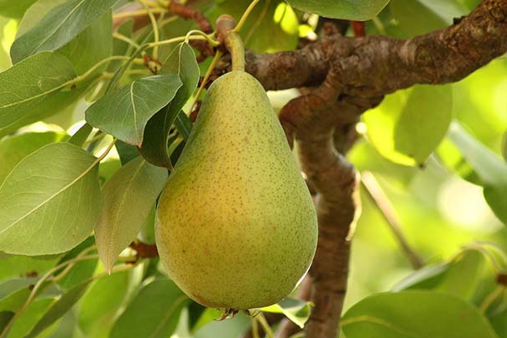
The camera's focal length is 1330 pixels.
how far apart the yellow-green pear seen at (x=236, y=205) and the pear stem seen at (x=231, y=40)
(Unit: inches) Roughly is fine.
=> approximately 4in
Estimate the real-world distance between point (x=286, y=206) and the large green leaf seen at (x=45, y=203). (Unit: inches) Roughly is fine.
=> approximately 4in
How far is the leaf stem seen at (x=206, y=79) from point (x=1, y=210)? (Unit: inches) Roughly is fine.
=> approximately 4in
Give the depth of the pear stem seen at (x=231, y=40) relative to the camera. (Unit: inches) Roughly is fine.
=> approximately 22in
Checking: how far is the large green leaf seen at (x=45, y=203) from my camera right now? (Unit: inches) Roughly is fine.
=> approximately 20in
